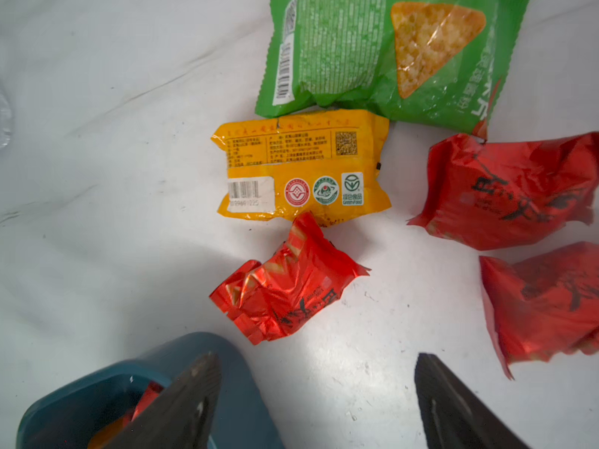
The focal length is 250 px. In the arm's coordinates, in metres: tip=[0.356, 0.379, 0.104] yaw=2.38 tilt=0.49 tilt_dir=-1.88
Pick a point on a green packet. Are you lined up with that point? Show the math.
Green packet: at (413, 61)
Spot straight below the gripper: (347, 301)
Offset right in the image ~ 0.037 m
Offset up in the image ~ 0.126 m
Image right, in the arm's axes = (cos(yaw), sin(yaw)) = (cos(2.38), sin(2.38)) = (-0.724, 0.690)
Image up, in the arm's axes = (-sin(yaw), cos(yaw)) = (-0.690, -0.724)
Move = offset right * image right + offset up * image up = 0.037 * (-0.724, 0.690) + 0.126 * (-0.690, -0.724) = (-0.114, -0.066) m
Target = tip + move = (0.356, 0.379) + (-0.114, -0.066) = (0.242, 0.313) m
Length of the move = sqrt((-0.114)**2 + (-0.066)**2) = 0.132 m
Lined up (within 0.02 m)? 0.132 >= 0.02, so no
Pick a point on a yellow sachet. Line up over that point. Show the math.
Yellow sachet: at (303, 161)
Spot straight below the gripper: (347, 301)
Offset right in the image ~ -0.022 m
Offset up in the image ~ 0.084 m
Image right, in the arm's axes = (cos(yaw), sin(yaw)) = (cos(2.38), sin(2.38)) = (-0.724, 0.690)
Image up, in the arm's axes = (-sin(yaw), cos(yaw)) = (-0.690, -0.724)
Move = offset right * image right + offset up * image up = -0.022 * (-0.724, 0.690) + 0.084 * (-0.690, -0.724) = (-0.042, -0.076) m
Target = tip + move = (0.356, 0.379) + (-0.042, -0.076) = (0.314, 0.303) m
Length of the move = sqrt((-0.042)**2 + (-0.076)**2) = 0.087 m
Already lined up (within 0.02 m)? 0.087 >= 0.02, so no
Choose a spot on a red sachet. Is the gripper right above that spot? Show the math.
Red sachet: at (505, 194)
Spot straight below the gripper: (347, 301)
Offset right in the image ~ 0.074 m
Offset up in the image ~ 0.063 m
Image right, in the arm's axes = (cos(yaw), sin(yaw)) = (cos(2.38), sin(2.38)) = (-0.724, 0.690)
Image up, in the arm's axes = (-sin(yaw), cos(yaw)) = (-0.690, -0.724)
Move = offset right * image right + offset up * image up = 0.074 * (-0.724, 0.690) + 0.063 * (-0.690, -0.724) = (-0.097, 0.005) m
Target = tip + move = (0.356, 0.379) + (-0.097, 0.005) = (0.259, 0.384) m
Length of the move = sqrt((-0.097)**2 + 0.005**2) = 0.097 m
Lined up (within 0.02 m)? 0.097 >= 0.02, so no
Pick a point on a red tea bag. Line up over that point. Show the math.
Red tea bag: at (553, 298)
Spot straight below the gripper: (347, 301)
Offset right in the image ~ 0.092 m
Offset up in the image ~ 0.023 m
Image right, in the arm's axes = (cos(yaw), sin(yaw)) = (cos(2.38), sin(2.38)) = (-0.724, 0.690)
Image up, in the arm's axes = (-sin(yaw), cos(yaw)) = (-0.690, -0.724)
Move = offset right * image right + offset up * image up = 0.092 * (-0.724, 0.690) + 0.023 * (-0.690, -0.724) = (-0.082, 0.047) m
Target = tip + move = (0.356, 0.379) + (-0.082, 0.047) = (0.274, 0.426) m
Length of the move = sqrt((-0.082)**2 + 0.047**2) = 0.095 m
Already lined up (within 0.02 m)? 0.095 >= 0.02, so no
